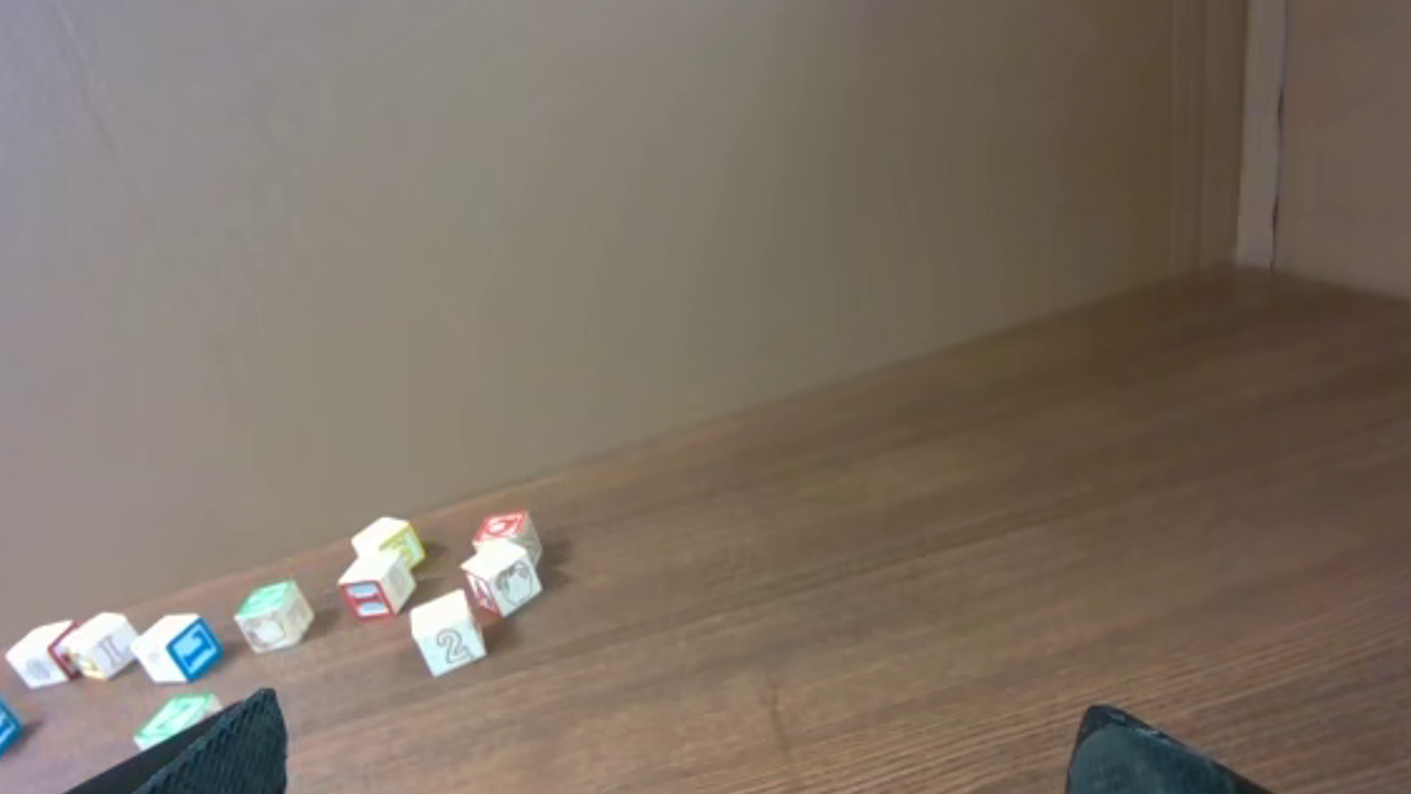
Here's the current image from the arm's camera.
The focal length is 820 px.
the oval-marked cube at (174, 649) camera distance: 49.4cm.
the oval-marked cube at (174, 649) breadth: 4.5cm.
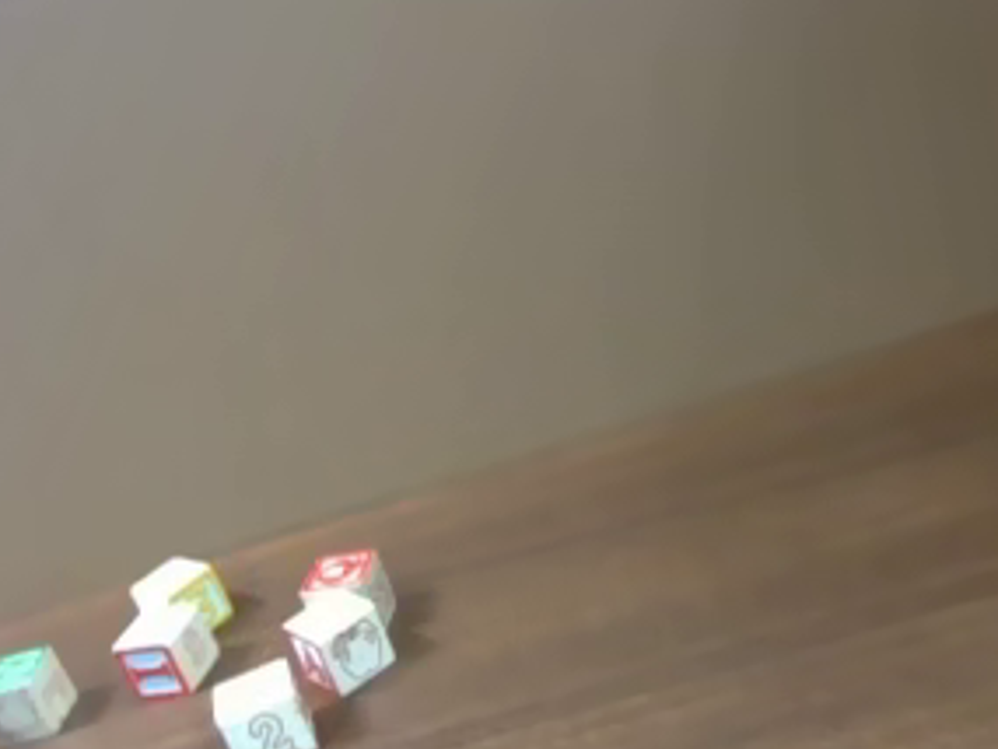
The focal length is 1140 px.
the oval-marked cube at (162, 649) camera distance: 49.9cm.
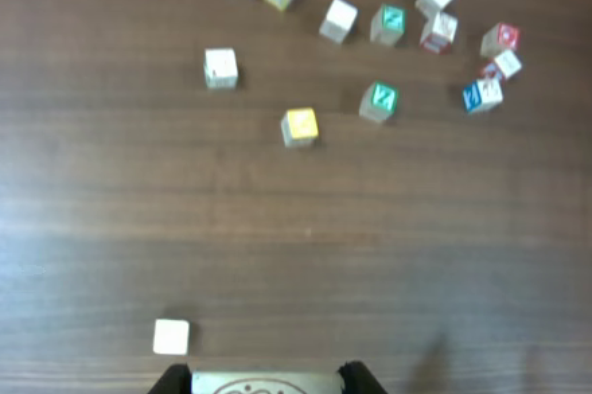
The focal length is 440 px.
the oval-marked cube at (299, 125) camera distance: 47.0cm.
